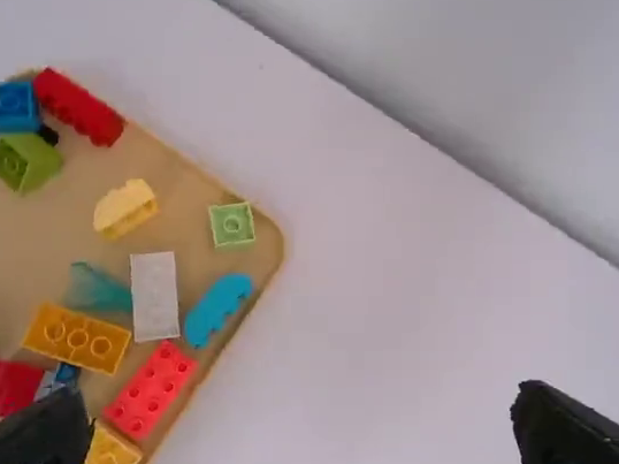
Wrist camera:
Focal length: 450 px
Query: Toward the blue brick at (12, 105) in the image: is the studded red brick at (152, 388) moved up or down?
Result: Up.
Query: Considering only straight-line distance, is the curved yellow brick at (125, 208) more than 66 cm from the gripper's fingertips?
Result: No.
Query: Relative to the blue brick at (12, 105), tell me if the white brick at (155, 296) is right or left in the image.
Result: Right.
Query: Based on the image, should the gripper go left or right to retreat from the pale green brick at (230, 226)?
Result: Right.
